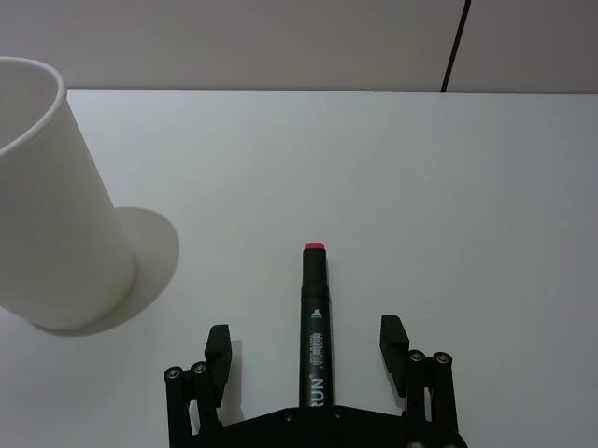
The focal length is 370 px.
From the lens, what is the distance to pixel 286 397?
0.179 metres

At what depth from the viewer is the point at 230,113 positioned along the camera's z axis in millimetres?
325

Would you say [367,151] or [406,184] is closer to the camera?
[406,184]

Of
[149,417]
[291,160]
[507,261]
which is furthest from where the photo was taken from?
[291,160]

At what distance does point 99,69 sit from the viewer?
0.349m

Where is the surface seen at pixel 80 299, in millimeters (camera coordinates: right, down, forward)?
(-107, 37, 181)

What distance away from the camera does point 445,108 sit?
311mm

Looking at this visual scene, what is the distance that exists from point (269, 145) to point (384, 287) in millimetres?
149

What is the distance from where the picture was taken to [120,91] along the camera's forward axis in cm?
36.1

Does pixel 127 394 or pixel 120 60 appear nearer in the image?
pixel 127 394

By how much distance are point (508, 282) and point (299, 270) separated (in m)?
0.121

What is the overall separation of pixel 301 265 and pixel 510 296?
4.71 inches

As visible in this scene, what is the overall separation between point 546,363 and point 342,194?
15.0cm

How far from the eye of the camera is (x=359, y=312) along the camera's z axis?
202 millimetres

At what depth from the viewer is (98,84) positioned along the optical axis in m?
0.360

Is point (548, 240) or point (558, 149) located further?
point (558, 149)

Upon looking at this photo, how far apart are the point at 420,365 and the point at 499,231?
132mm

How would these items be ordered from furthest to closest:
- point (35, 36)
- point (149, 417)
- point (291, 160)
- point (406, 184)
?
point (35, 36) > point (291, 160) > point (406, 184) > point (149, 417)

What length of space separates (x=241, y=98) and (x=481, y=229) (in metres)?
0.233

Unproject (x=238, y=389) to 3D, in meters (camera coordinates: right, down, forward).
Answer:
(-0.029, 0.082, 0.182)

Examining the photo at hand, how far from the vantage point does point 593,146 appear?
274 mm

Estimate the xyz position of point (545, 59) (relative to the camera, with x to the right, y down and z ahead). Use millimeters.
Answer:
(215, -143, 316)

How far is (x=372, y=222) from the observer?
0.792ft
